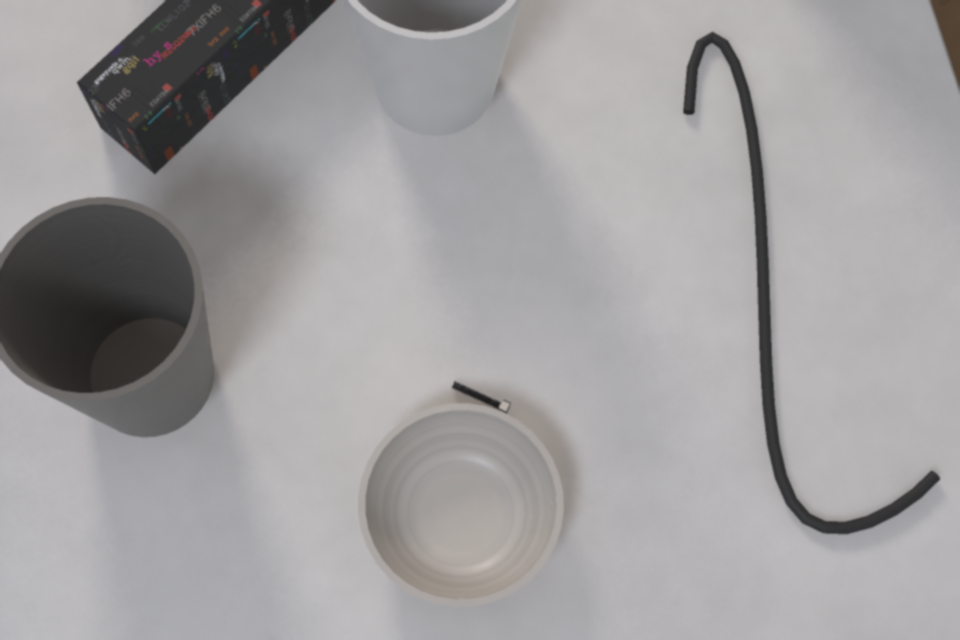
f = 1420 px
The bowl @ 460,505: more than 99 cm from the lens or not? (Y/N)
N.
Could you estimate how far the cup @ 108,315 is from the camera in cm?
61.9 cm.
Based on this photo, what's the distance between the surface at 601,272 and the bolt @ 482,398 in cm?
8.2 cm.
